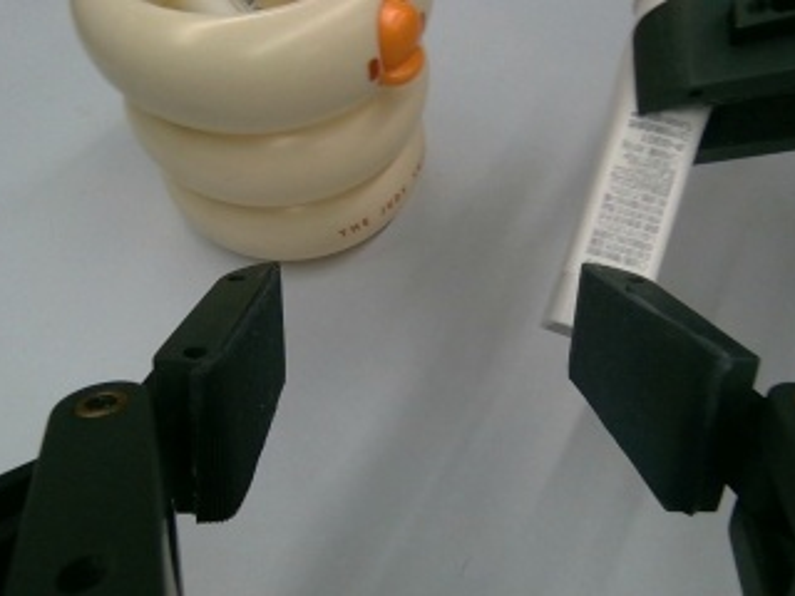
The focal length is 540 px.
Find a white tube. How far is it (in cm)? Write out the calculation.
Position in the image: (619, 242)
Opposite edges: (592, 187), (678, 212)
Apparent size = √((678 − 592)² + (212 − 187)²) = 90 px
True size ≈ 1.9 cm
Depth = focal length × true size / apparent size = 540 × 1.9 / 90 = 11.4 cm
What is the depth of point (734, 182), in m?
0.23
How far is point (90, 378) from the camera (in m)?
0.19
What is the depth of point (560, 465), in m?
0.17
